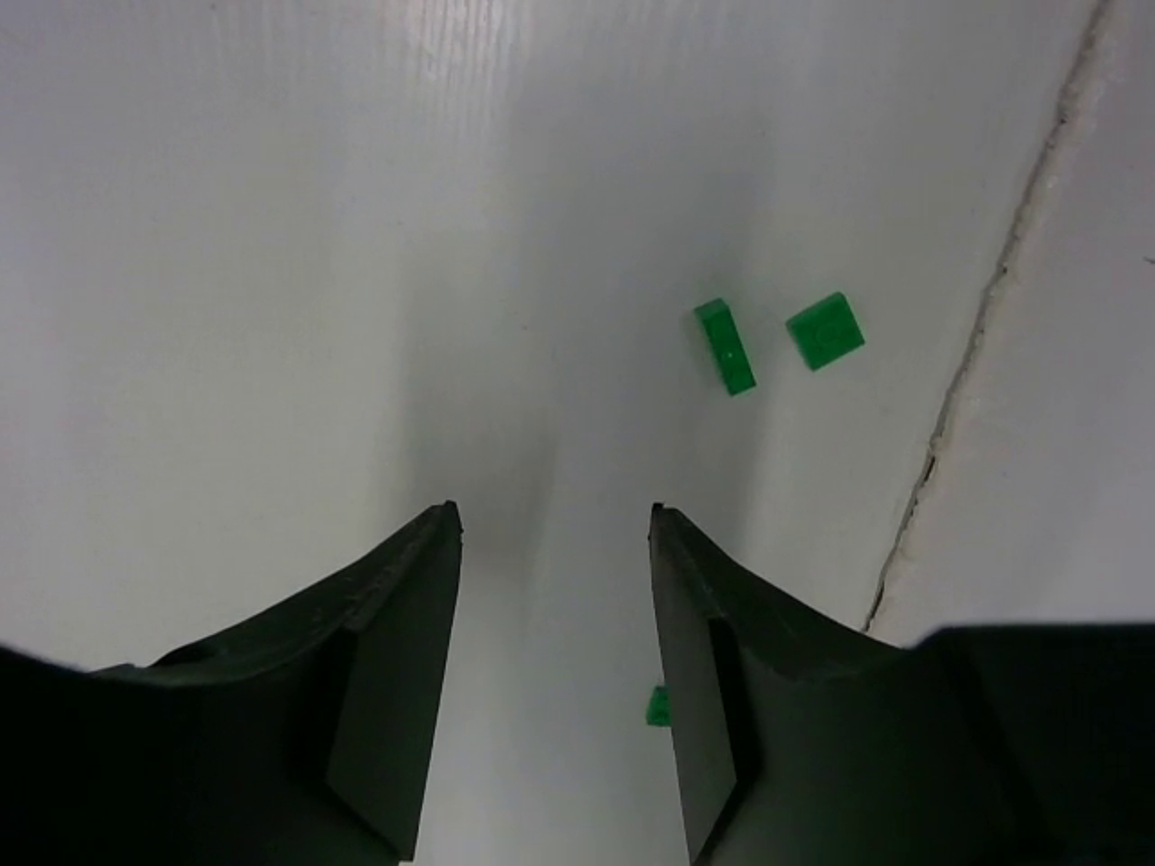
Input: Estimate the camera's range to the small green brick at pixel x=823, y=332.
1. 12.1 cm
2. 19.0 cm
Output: 2
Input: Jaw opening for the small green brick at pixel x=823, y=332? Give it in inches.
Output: 0.6 in
